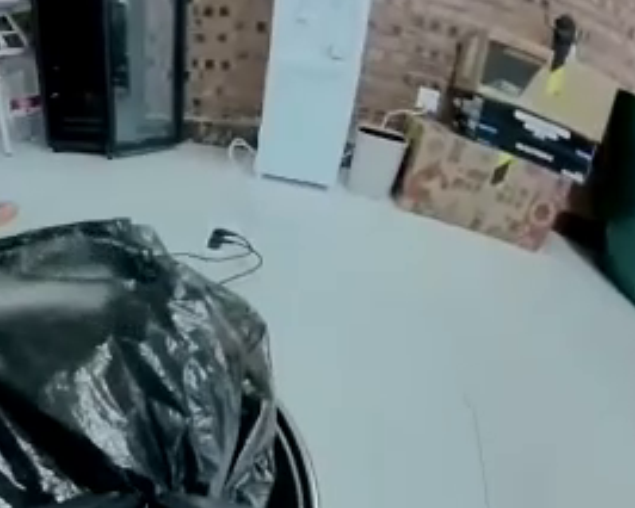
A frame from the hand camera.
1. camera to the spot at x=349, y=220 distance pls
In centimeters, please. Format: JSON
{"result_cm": 127}
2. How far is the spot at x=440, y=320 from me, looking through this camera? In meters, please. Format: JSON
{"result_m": 0.90}
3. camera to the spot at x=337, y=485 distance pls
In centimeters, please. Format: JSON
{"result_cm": 47}
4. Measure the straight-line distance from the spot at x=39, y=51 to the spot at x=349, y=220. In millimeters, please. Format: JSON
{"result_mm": 1507}
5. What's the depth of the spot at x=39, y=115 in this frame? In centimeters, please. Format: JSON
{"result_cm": 148}
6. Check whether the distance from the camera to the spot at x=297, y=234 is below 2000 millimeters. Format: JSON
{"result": true}
